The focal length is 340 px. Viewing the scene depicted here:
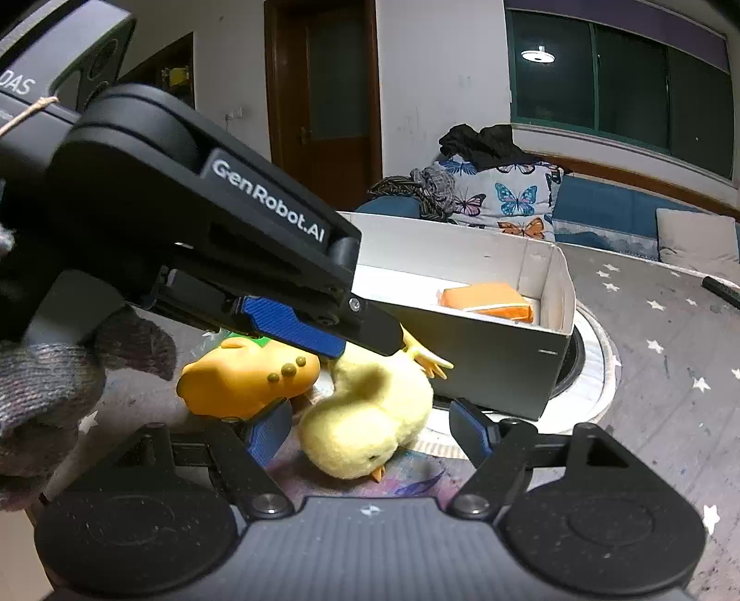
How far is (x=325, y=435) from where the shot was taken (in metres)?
0.157

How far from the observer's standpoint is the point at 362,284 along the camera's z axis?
0.389m

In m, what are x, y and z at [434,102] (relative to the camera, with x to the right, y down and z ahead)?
(0.389, -1.282, 1.707)

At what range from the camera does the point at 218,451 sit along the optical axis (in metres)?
0.075

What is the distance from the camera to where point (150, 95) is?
0.051 metres

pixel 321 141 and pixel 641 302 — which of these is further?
pixel 321 141

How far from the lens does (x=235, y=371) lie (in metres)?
0.199

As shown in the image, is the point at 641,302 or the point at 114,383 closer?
the point at 114,383

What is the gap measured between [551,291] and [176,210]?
1.017ft

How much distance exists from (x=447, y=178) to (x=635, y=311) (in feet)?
4.500

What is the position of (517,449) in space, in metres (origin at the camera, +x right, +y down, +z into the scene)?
(0.038, 0.033, 0.079)

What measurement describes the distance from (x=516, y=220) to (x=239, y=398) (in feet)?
5.109

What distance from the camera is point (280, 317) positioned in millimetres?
158

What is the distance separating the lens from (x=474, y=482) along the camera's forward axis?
0.064 m

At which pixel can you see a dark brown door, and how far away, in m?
(323, 93), 2.088 m

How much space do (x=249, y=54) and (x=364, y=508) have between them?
9.472 feet

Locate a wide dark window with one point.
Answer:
(620, 78)

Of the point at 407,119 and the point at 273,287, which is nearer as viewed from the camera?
the point at 273,287

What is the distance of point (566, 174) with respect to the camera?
1.500 metres
